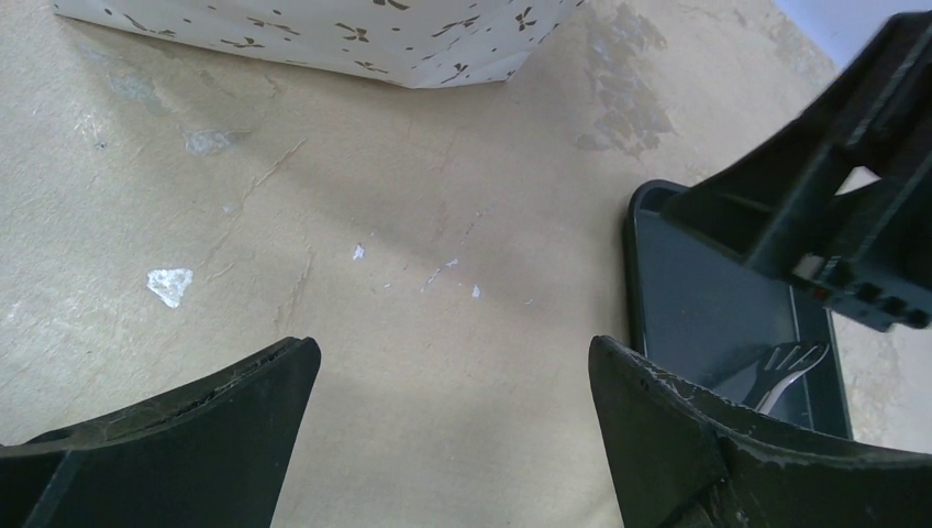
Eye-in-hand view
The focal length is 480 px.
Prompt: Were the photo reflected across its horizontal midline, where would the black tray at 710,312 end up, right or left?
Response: right

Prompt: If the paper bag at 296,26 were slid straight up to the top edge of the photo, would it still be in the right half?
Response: no

